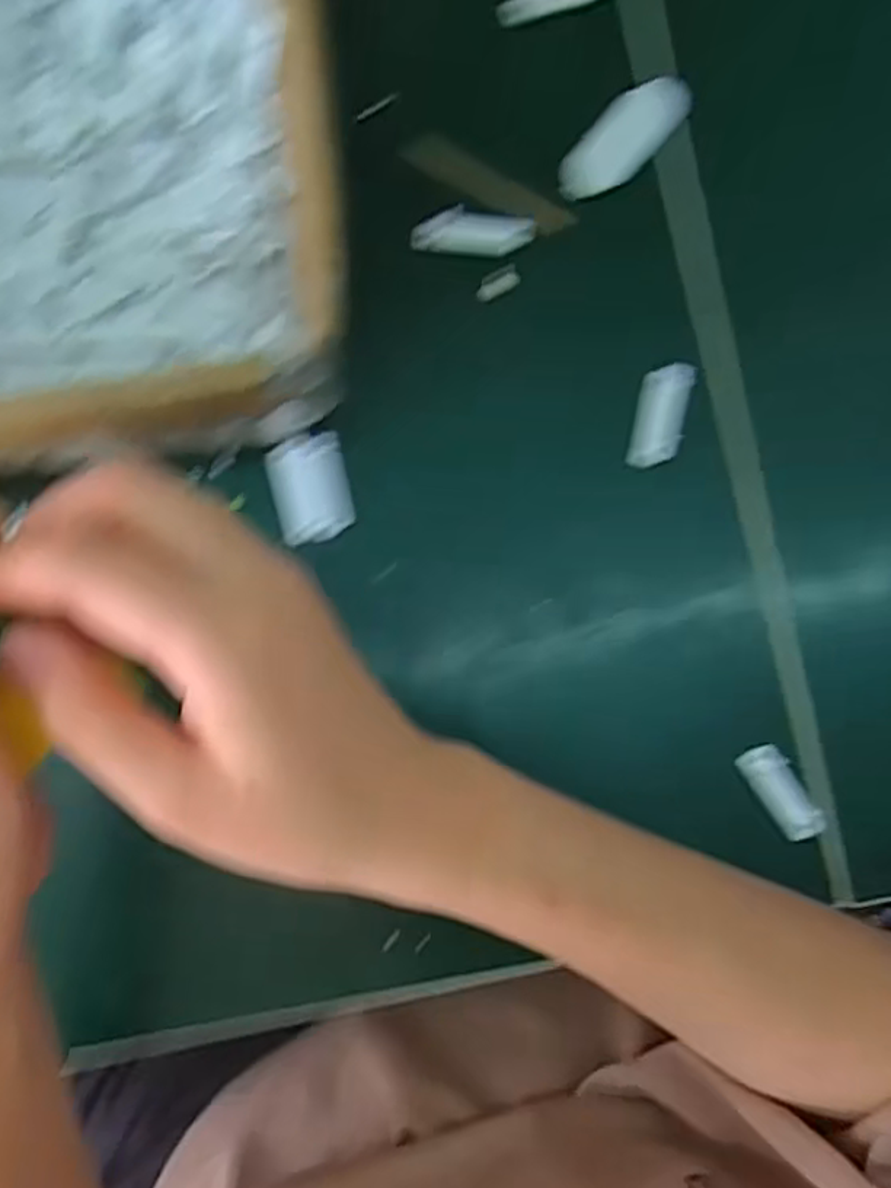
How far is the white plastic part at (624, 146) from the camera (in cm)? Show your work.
Opposite edges: (679, 78), (568, 200)
Real size ~ 6.4 cm
Size in the image = sqrt((679 - 568)**2 + (200 - 78)**2) = 165 px
Focal length ~ 900 px
Distance from the camera = focal length * real size / size in the image = 900 * 6.4 / 165 = 34.9 cm
